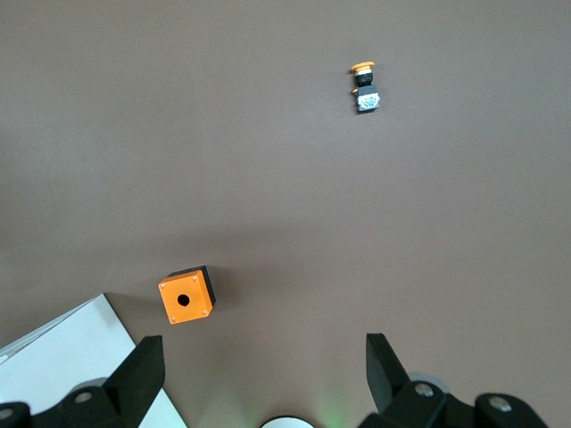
### What's the z-distance of pixel (x=13, y=89) from the camera?
615 millimeters.

### How long would a straight line from pixel (x=285, y=252) to pixel (x=13, y=89) be?
572 millimeters.

### Measure the straight-line distance from pixel (x=315, y=51) to pixel (x=222, y=255).
404 millimeters.

### What's the z-distance of pixel (x=315, y=51) from the camera?
595 millimeters.

### How far does pixel (x=285, y=252) lie from the point of view of this shot?
652 millimeters.

### Pixel (x=413, y=40) is how far from the camera?
589 millimeters.

